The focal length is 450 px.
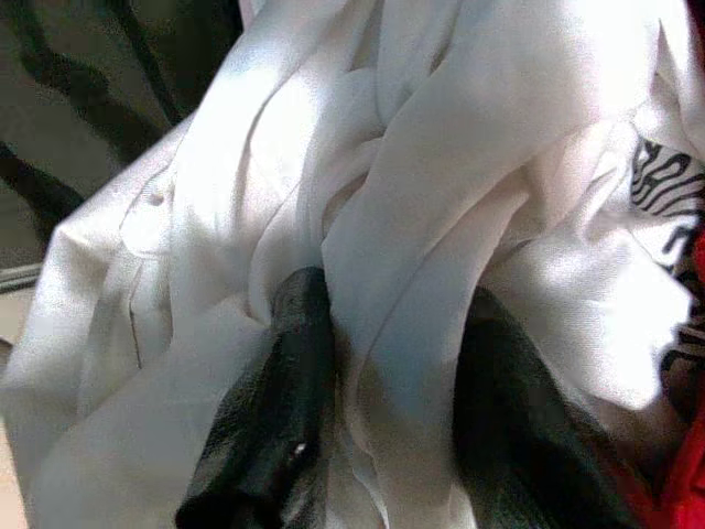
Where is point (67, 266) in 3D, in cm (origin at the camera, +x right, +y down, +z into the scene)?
(-7.9, 0.2, 12.4)

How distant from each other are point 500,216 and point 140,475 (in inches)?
3.39

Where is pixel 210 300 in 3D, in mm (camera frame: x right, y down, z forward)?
(-34, 10, 109)

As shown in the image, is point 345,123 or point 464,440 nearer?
point 464,440

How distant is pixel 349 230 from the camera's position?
0.270 ft

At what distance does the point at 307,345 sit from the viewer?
0.069 meters

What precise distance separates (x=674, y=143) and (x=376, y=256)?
75 millimetres

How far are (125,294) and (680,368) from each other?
13.3 cm

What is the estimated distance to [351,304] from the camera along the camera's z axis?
7.8 centimetres

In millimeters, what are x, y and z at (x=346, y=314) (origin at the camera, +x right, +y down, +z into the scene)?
(-1, 10, 78)

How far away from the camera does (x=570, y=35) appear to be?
2.59 inches

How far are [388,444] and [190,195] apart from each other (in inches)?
3.03

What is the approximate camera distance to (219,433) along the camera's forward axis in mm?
62

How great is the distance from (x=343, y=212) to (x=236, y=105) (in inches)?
1.78

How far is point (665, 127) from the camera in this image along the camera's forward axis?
0.098 m

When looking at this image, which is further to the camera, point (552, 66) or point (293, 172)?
point (293, 172)

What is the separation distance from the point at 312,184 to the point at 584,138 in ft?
0.183

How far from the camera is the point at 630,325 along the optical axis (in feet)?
0.286

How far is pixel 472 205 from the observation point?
0.072m

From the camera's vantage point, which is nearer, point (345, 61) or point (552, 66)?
point (552, 66)

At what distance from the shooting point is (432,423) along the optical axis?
71mm
